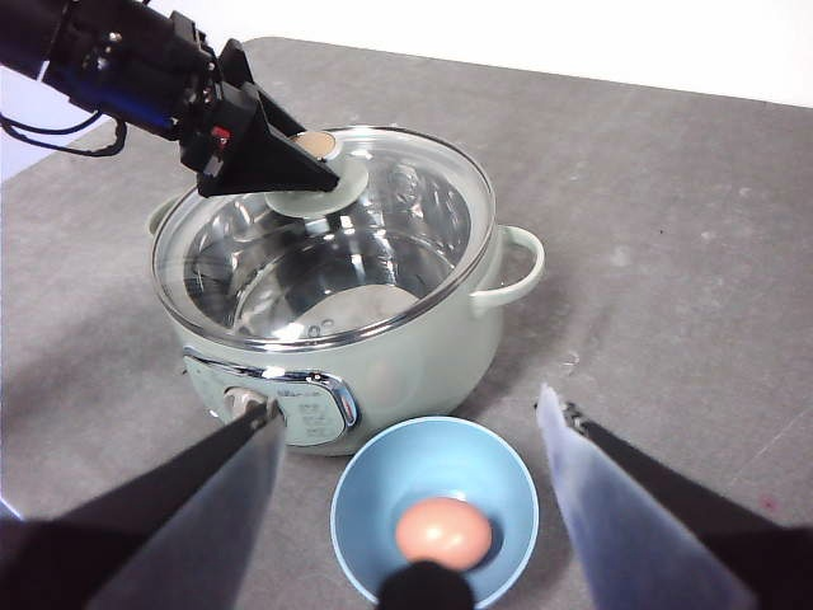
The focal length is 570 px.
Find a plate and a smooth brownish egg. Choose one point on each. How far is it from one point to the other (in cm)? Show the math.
Plate: pixel (363, 510), depth ≈ 35.9 cm
Smooth brownish egg: pixel (443, 531), depth ≈ 34.2 cm
Gap across the image ≈ 5.0 cm
Depth gap = 35.9 - 34.2 = 1.7 cm
Total distance = √(gap across the image² + depth gap²) = √(5.0² + 1.7²) = 5.3 cm
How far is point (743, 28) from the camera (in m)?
0.64
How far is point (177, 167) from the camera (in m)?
0.74
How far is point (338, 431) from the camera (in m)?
0.36
